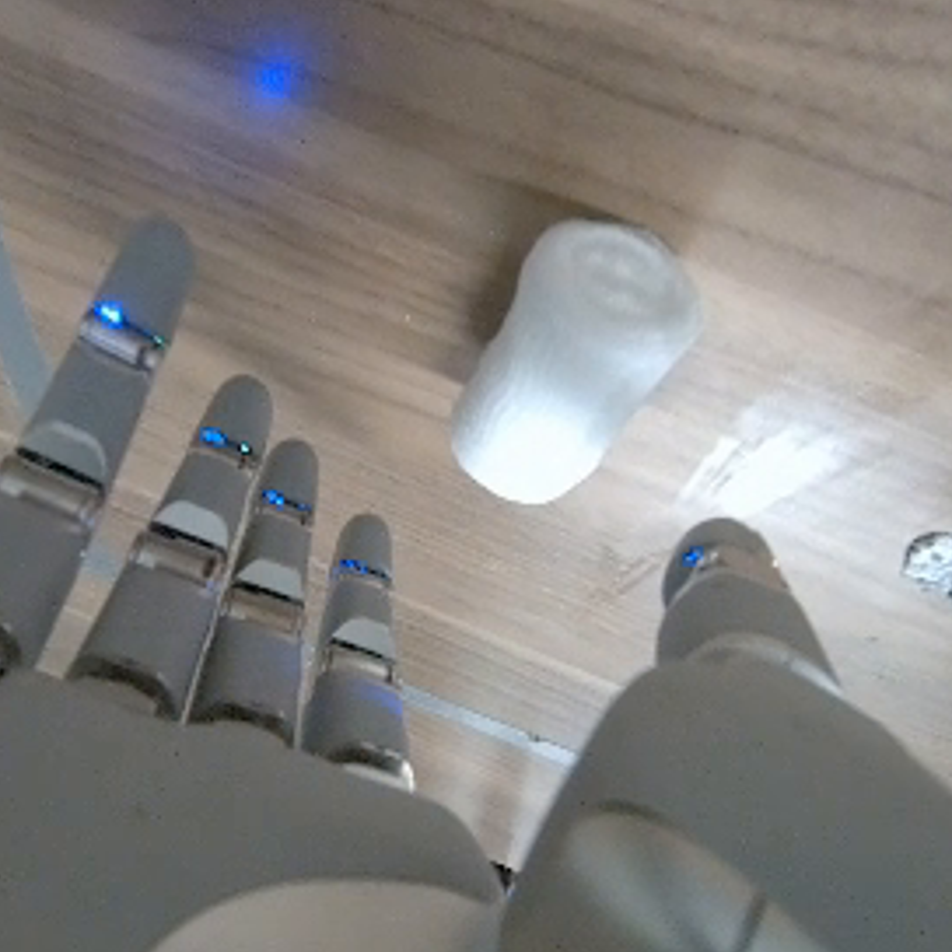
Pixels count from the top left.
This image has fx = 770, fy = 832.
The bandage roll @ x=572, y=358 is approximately 3 centimeters in width.
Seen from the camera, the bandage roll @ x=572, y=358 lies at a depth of 14 centimeters.
